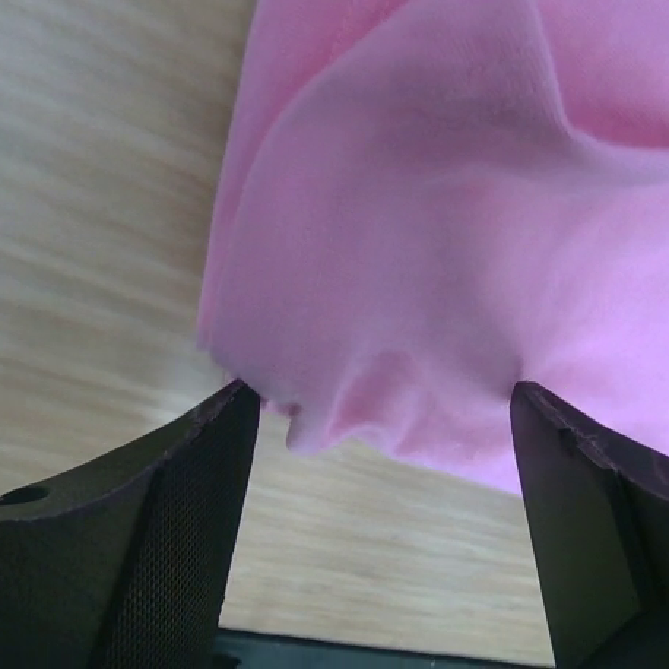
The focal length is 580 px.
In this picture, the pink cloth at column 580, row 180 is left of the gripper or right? right
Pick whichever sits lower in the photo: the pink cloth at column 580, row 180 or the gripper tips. the gripper tips
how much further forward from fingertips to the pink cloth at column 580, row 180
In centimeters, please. 2.9 cm
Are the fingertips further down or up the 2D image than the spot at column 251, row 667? up
